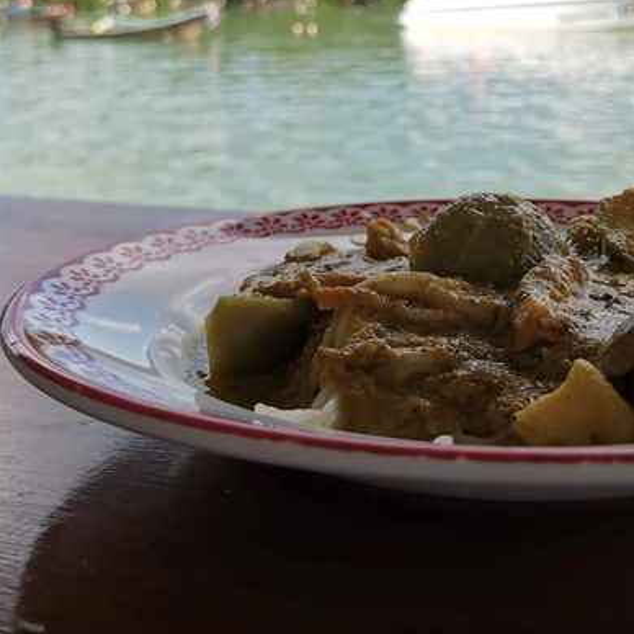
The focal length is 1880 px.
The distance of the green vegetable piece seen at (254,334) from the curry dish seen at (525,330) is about 7 cm.
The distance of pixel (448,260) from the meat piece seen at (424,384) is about 4 cm.
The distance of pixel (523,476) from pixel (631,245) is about 14 cm.
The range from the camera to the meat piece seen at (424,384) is 40 cm.
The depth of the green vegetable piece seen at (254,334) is 43 cm.
